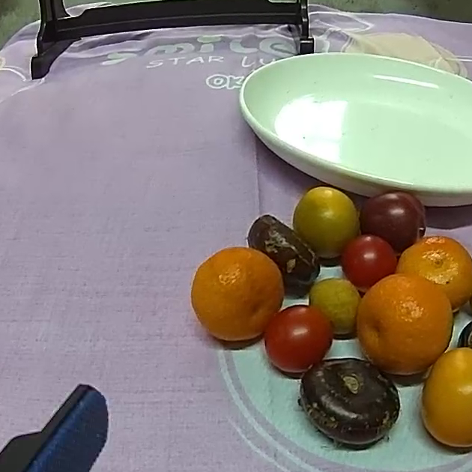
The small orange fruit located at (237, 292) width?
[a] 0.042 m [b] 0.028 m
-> a
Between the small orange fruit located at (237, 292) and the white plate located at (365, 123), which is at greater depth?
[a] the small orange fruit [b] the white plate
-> b
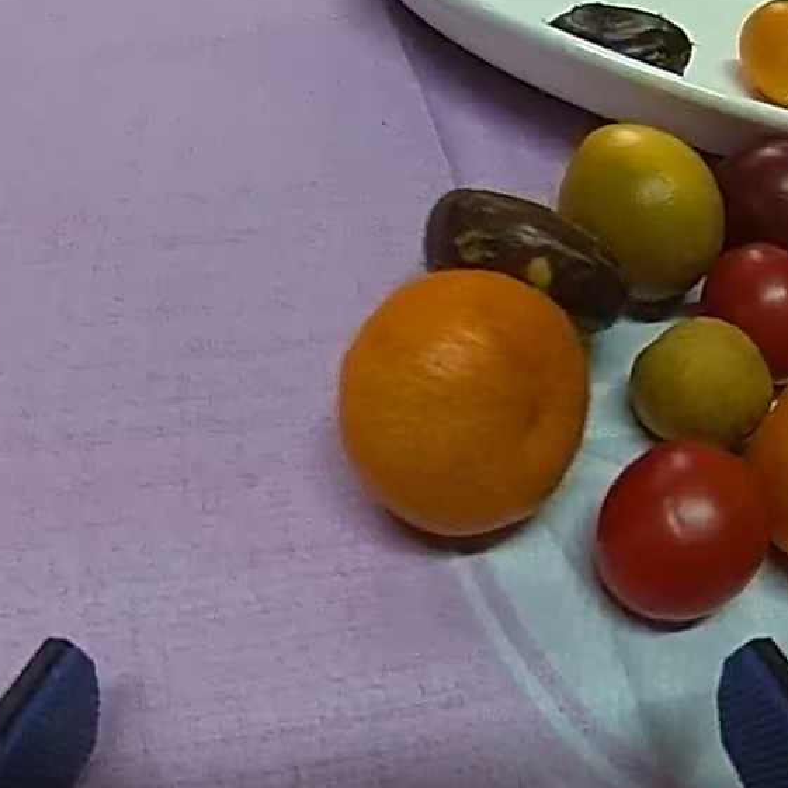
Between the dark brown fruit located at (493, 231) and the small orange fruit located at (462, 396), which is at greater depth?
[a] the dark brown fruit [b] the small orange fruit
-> a
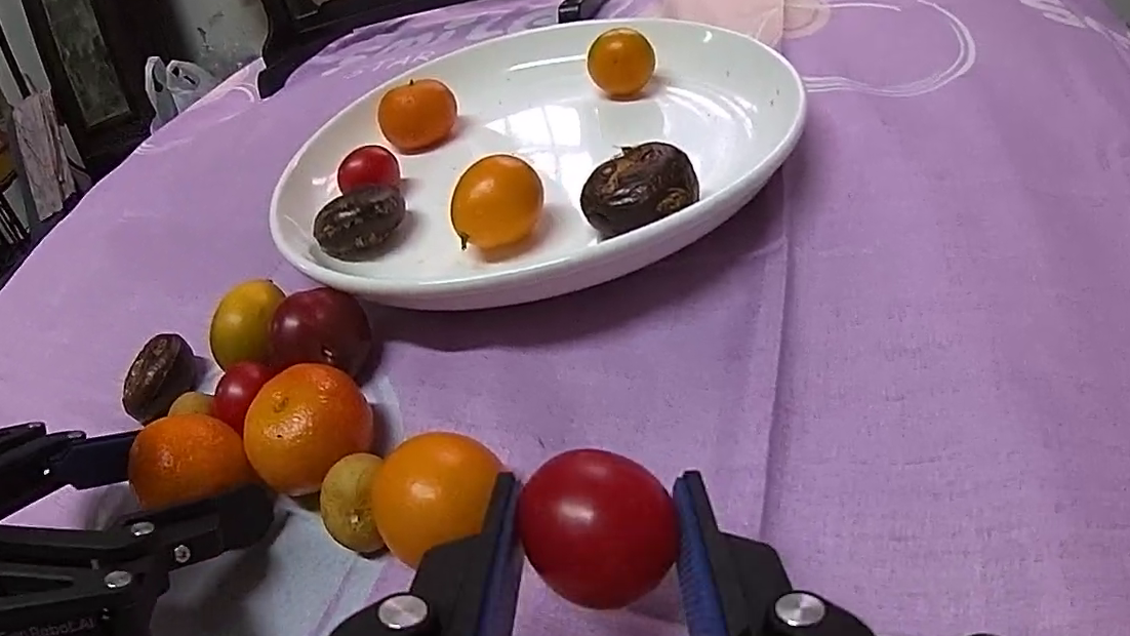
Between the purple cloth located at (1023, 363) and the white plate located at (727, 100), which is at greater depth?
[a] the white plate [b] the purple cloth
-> a
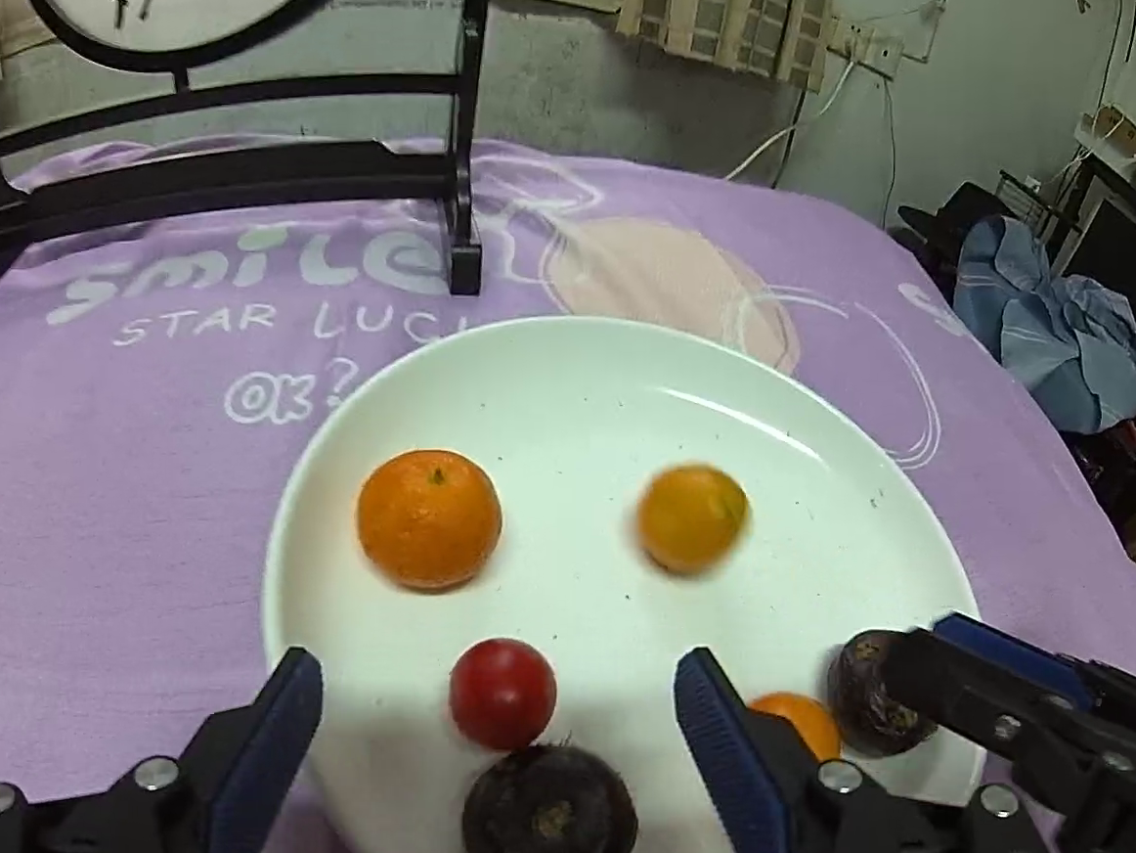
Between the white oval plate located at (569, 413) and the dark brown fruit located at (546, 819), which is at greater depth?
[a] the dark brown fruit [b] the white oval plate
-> b
